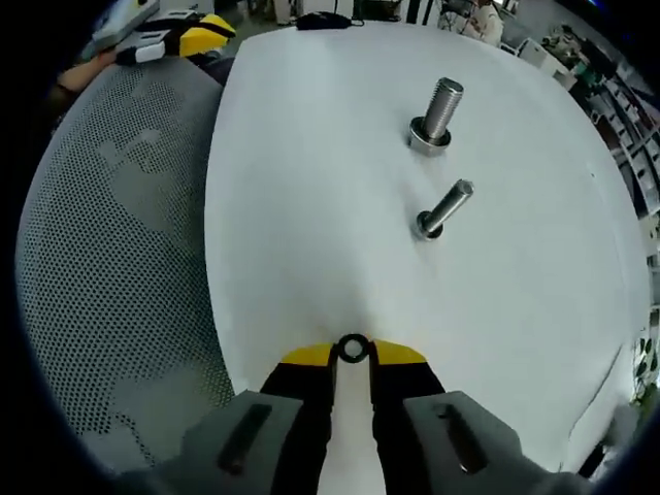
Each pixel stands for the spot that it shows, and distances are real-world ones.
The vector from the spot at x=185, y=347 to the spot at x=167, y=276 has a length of 6 cm.
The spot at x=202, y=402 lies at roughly 11 cm from the camera.
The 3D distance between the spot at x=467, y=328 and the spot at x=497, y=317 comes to 3 cm.
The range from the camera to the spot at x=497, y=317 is 13 cm.
